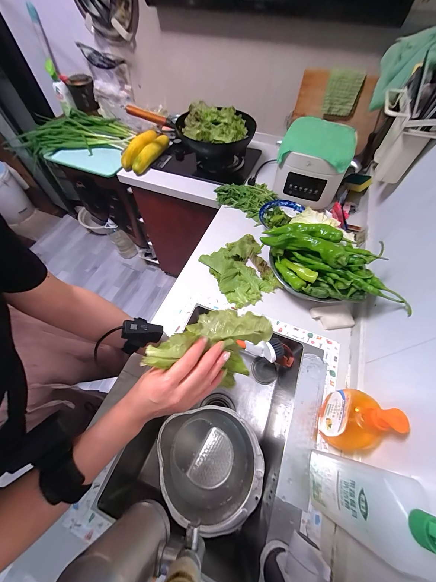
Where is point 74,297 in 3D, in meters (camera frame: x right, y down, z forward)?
(-0.243, 0.011, 0.363)

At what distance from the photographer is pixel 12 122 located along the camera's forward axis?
1233 mm

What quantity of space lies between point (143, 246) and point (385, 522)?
54.72 inches

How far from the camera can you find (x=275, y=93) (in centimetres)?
83.6

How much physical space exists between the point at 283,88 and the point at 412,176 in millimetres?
575

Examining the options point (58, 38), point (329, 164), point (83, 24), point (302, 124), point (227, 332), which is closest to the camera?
point (227, 332)

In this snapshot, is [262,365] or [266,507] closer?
[266,507]

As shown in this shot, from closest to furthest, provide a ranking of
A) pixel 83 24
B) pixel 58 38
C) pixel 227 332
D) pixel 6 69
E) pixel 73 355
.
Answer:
1. pixel 227 332
2. pixel 73 355
3. pixel 83 24
4. pixel 58 38
5. pixel 6 69

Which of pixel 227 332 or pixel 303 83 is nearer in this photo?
pixel 227 332

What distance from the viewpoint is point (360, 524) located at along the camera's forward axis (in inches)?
11.03

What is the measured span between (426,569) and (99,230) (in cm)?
191.8

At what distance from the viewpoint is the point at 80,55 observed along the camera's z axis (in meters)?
1.006

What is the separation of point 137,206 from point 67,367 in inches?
34.61

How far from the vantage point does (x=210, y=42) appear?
0.806 metres

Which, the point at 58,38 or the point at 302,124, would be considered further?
the point at 58,38

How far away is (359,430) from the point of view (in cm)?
38.0

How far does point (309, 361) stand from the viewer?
52.9 cm

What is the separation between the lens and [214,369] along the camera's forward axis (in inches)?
11.62

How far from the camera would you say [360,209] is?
2.644 ft

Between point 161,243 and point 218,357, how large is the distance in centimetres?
110.7

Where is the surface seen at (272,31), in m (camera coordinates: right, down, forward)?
(0.172, -0.810, 0.670)

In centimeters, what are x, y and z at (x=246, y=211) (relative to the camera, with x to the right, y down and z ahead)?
(10.8, -29.6, 80.1)

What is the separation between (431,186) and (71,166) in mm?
1362
